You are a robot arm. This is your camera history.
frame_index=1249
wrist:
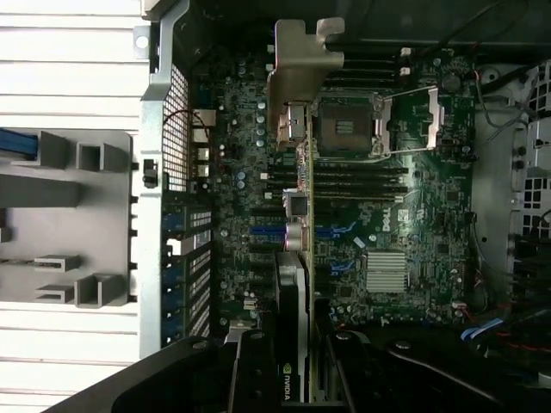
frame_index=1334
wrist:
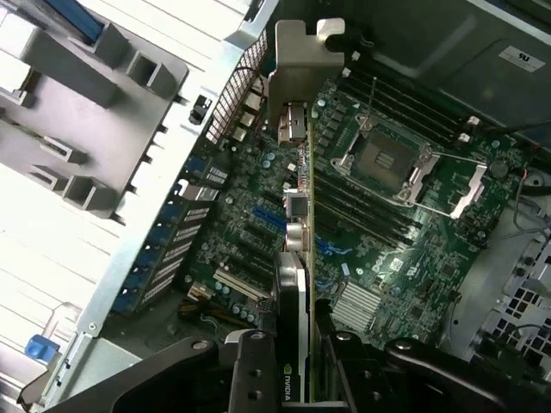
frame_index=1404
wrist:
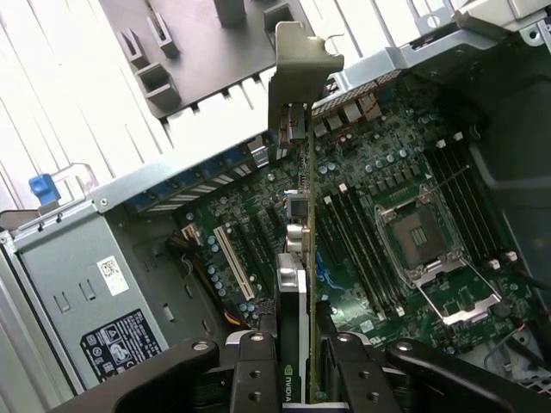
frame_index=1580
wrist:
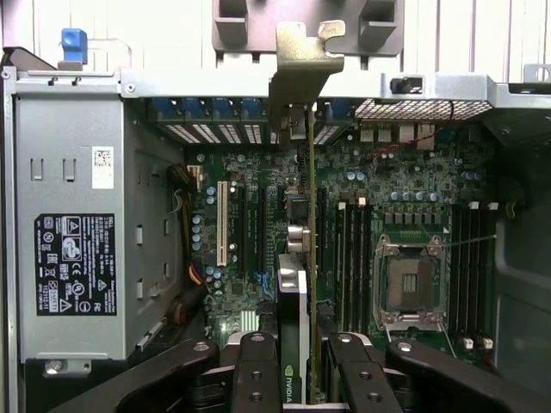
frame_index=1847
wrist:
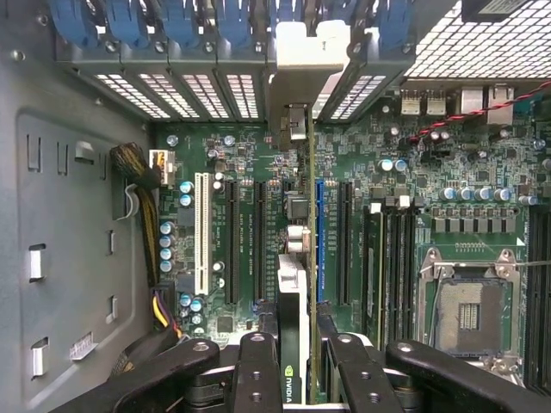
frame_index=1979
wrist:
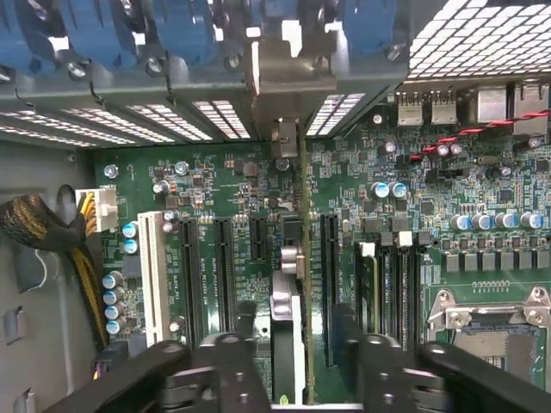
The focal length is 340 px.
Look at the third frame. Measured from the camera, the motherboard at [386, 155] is 14.8 inches away.
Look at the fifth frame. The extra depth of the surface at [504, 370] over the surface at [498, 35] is 3.6 inches.
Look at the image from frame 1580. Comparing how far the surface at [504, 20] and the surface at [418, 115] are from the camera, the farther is the surface at [504, 20].
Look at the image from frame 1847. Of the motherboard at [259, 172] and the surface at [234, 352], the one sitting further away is the motherboard at [259, 172].
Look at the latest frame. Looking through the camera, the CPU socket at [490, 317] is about 7.8 inches away.
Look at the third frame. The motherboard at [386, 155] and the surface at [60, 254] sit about 12.6 inches from each other.
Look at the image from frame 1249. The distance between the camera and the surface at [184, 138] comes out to 13.1 inches.
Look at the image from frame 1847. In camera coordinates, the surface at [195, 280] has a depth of 9.3 inches.
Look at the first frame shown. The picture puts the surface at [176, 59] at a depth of 11.4 inches.
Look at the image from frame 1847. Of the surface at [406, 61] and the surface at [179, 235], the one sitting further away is the surface at [179, 235].
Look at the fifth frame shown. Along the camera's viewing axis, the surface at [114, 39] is 5.3 inches out.
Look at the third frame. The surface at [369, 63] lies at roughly 8.9 inches from the camera.
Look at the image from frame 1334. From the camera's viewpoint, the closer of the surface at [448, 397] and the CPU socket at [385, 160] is the surface at [448, 397].
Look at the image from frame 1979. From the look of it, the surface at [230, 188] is 7.8 inches from the camera.
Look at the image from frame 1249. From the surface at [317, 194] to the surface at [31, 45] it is 15.2 inches.
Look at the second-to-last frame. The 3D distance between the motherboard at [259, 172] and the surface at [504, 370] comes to 9.2 inches.
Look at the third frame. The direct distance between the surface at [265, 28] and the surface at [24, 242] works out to 12.5 inches.
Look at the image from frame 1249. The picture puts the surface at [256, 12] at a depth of 12.5 inches.
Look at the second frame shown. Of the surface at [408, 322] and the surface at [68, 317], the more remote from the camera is the surface at [408, 322].
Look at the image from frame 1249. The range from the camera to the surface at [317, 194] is 14.8 inches.
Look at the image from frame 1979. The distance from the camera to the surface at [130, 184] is 7.8 inches.
